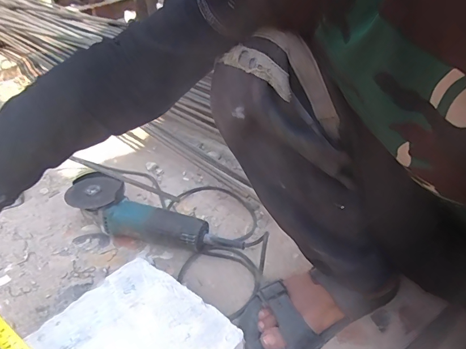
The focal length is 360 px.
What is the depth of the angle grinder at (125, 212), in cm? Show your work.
Opposite edges: (70, 186), (200, 249)
Actual size ≈ 26.5 cm
Apparent size = √((200 - 70)² + (249 - 186)²) = 144 px
Distance from the camera = focal length · actual size / apparent size = 360 · 26.5 / 144 = 66.2 cm
